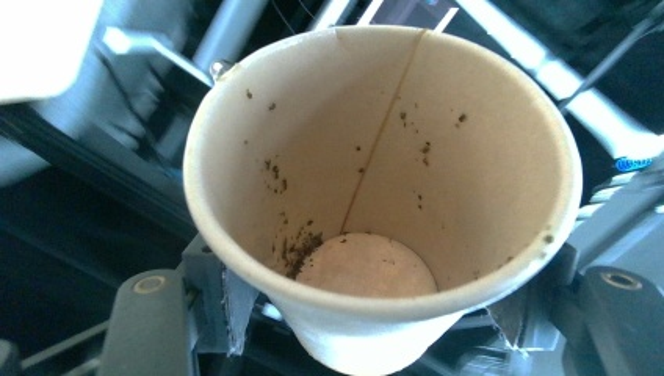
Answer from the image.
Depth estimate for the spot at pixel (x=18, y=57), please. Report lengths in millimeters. ~292 mm
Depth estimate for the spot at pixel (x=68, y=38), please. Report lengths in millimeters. ~330 mm
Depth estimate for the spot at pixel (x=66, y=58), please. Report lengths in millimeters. ~346 mm
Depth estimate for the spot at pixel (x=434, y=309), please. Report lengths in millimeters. ~45 mm
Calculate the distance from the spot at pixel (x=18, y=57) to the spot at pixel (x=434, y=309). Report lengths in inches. ~15.7 in
